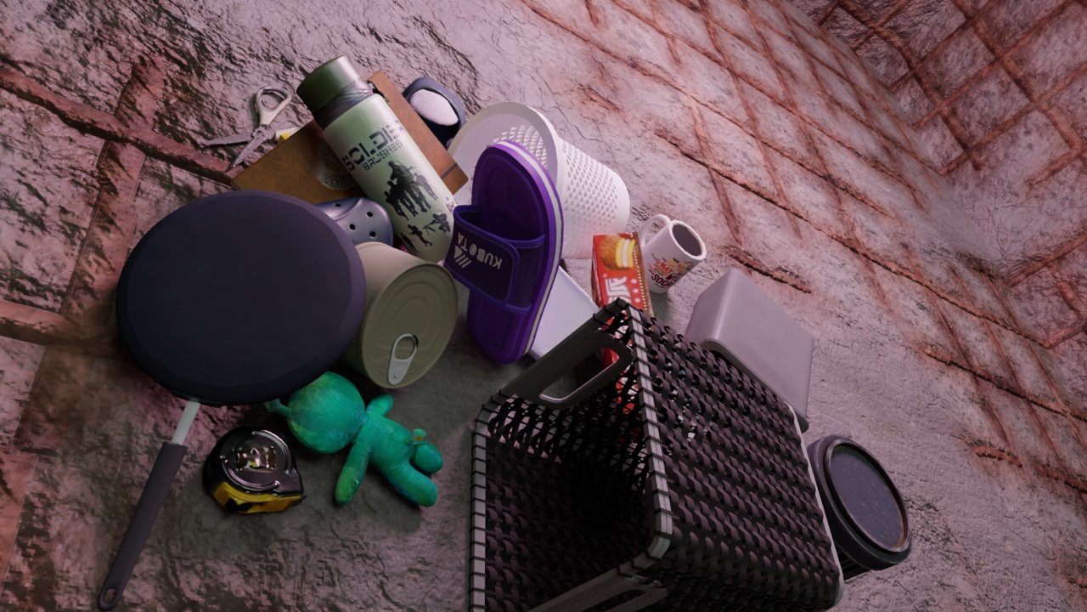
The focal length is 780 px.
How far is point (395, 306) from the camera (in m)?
0.72
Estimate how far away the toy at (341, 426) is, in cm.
71.2
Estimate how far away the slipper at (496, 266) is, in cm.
79.9
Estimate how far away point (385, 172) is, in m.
0.79
